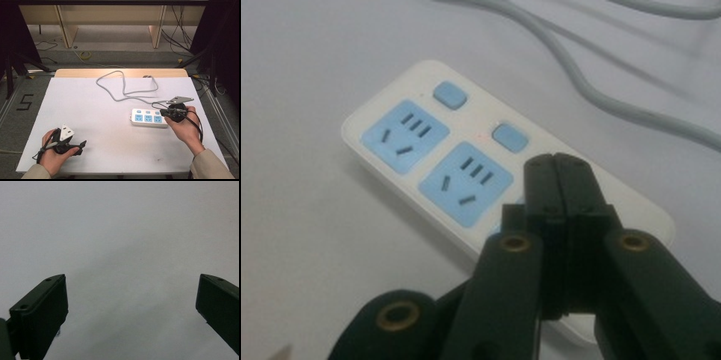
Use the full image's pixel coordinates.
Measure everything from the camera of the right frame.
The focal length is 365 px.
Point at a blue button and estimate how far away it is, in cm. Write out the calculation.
Location: (509, 136)
Endpoints: (497, 127), (524, 147)
Size in the image = sqrt((524 - 497)^2 + (147 - 127)^2) = 34 px
True size ≈ 1.8 cm
Depth = focal length * true size / size in the image = 365 * 1.8 / 34 = 19.3 cm
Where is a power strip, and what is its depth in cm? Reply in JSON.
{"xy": [442, 160], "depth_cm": 17.9}
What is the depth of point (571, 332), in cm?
16.1
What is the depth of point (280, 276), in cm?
17.8
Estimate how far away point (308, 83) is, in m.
0.24
